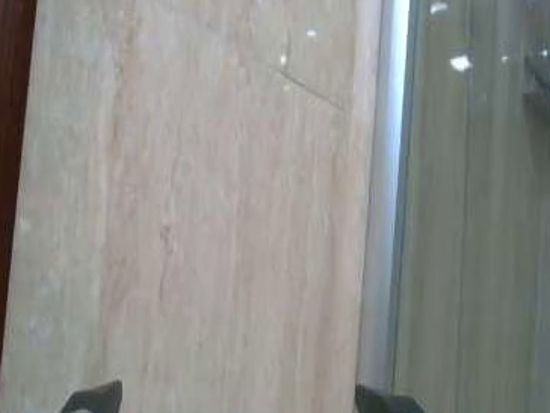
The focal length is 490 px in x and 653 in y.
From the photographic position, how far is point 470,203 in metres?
0.658

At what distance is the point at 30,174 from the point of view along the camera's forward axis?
34.7cm

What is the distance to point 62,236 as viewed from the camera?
14.35 inches

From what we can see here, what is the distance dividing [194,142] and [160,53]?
2.70 inches

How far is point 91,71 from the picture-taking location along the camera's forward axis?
0.386 m

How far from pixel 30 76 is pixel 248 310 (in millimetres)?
273

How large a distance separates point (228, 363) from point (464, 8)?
0.478m

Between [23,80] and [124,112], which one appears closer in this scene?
[23,80]

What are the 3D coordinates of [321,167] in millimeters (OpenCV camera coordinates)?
(54, -35, 611)

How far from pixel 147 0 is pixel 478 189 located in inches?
17.61

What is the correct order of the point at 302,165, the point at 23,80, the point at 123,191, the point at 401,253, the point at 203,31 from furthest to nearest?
the point at 401,253 > the point at 302,165 > the point at 203,31 > the point at 123,191 > the point at 23,80

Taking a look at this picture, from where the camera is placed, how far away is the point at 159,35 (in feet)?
1.436

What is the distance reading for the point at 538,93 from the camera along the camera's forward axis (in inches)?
24.95

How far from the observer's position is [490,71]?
667 millimetres

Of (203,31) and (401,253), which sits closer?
(203,31)

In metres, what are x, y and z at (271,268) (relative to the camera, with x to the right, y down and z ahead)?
(-0.006, 0.051, 0.541)

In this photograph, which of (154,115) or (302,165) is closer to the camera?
(154,115)

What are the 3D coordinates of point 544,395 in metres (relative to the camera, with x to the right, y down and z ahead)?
(0.300, 0.160, 0.583)

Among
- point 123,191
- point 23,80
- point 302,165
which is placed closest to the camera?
point 23,80

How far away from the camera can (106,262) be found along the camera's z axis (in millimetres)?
392

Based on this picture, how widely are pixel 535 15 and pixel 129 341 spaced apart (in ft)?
1.849

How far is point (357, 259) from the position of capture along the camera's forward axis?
667 millimetres

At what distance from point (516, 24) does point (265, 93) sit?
340mm
